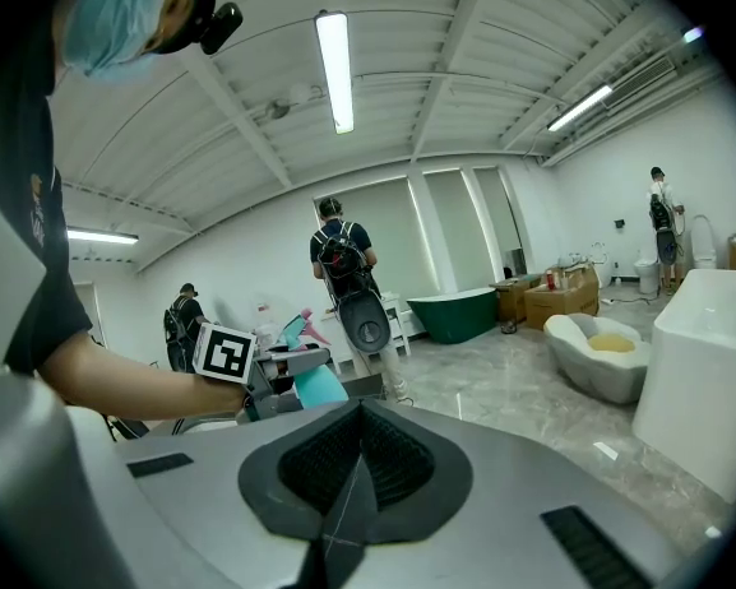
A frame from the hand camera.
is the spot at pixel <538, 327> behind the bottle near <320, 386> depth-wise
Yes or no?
Yes
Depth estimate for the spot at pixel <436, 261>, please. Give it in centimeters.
285 centimetres
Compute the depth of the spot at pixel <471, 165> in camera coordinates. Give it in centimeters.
283 centimetres
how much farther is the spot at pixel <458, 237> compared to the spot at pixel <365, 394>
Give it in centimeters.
248 centimetres
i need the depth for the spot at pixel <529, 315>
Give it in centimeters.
198 centimetres
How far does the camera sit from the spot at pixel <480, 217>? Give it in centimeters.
290 centimetres
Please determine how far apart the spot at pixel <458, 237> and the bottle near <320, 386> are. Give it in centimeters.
322 centimetres
